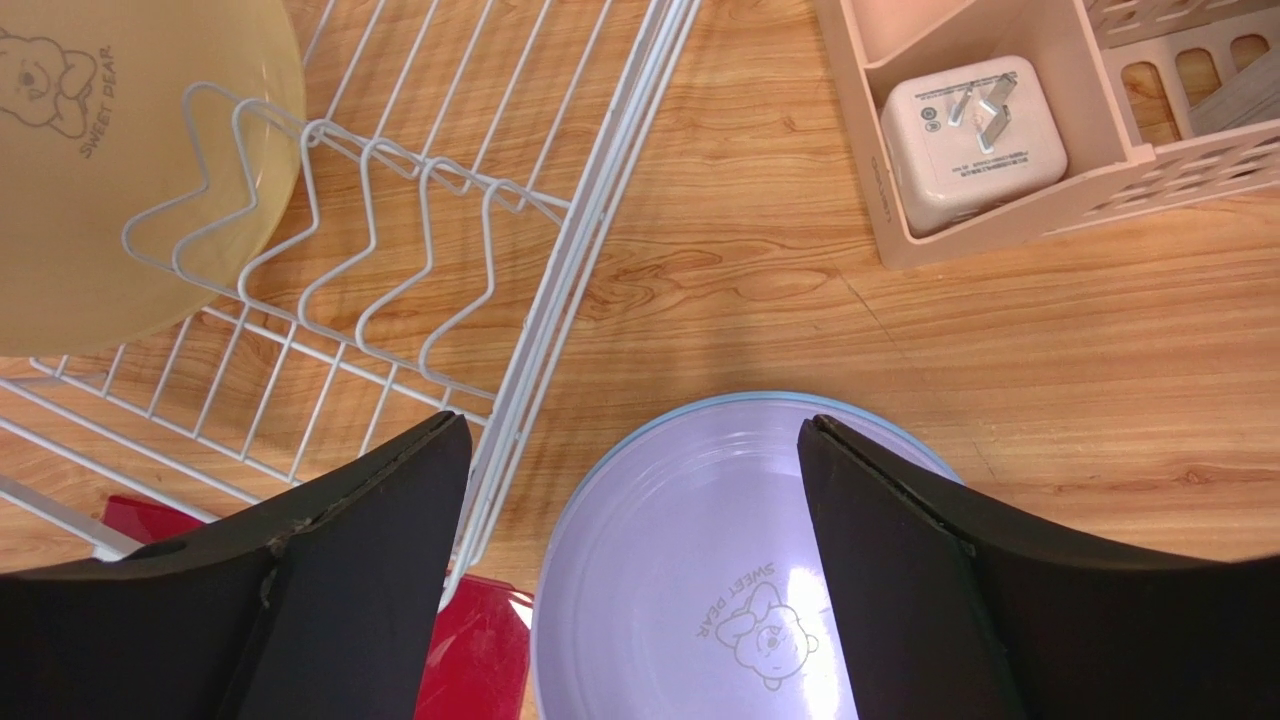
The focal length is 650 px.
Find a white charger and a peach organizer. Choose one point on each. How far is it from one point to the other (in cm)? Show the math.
White charger: at (966, 118), depth ≈ 25.1 cm
Peach organizer: at (895, 41), depth ≈ 29.7 cm
Difference across the image ≈ 5.4 cm
Depth difference = 29.7 - 25.1 = 4.6 cm
Distance = √(difference across the image² + depth difference²) = √(5.4² + 4.6²) = 7.1 cm
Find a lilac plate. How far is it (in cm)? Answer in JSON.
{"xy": [682, 606], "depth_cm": 28.7}
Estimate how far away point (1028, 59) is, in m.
0.256
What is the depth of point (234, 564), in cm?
6.8
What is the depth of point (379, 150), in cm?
35.2
